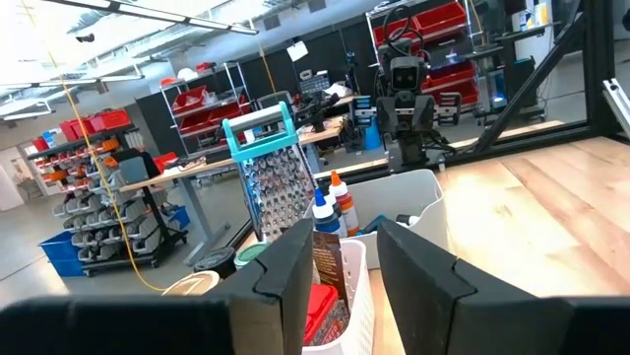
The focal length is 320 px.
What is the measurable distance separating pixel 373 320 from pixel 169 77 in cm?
523.8

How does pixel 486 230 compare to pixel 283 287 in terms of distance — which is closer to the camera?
pixel 283 287

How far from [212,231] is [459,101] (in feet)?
10.206

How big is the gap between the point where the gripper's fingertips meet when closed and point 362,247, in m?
0.229

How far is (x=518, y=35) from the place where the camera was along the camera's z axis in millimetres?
3450

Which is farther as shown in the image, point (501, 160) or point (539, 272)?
point (501, 160)

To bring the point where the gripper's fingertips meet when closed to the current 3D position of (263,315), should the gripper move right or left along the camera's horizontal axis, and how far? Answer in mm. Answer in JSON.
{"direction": "left", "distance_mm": 19}

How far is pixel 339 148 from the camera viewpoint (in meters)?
3.655

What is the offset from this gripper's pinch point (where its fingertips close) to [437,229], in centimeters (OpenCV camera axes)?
(14.4, 4.4, 30.0)

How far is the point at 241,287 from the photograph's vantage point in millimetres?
62

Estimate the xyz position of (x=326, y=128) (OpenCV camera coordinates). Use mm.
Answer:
(62, -367, 2267)

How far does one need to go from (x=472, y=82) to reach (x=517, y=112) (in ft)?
12.686

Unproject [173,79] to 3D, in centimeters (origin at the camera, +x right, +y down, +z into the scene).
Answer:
(-214.7, -150.7, 472.7)

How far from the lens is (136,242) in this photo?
288.5cm

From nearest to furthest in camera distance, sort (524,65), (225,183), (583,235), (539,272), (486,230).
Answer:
(539,272) < (583,235) < (486,230) < (524,65) < (225,183)

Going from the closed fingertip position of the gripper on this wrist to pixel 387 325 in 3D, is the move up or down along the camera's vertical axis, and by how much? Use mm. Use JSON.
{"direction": "down", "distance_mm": 134}

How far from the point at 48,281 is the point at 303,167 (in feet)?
13.055

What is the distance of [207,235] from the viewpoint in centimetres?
306.7

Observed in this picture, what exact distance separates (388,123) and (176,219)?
3251 mm

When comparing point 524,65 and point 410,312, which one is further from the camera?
point 524,65

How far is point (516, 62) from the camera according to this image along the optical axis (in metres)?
3.536

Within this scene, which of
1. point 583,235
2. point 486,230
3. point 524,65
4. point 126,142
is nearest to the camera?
point 583,235

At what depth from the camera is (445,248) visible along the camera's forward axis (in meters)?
0.425

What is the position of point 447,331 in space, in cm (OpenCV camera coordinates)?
(2.5, 2.9, 6.1)

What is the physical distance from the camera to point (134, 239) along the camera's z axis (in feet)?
9.353

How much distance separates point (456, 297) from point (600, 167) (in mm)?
635

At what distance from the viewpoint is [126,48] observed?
4.596 meters
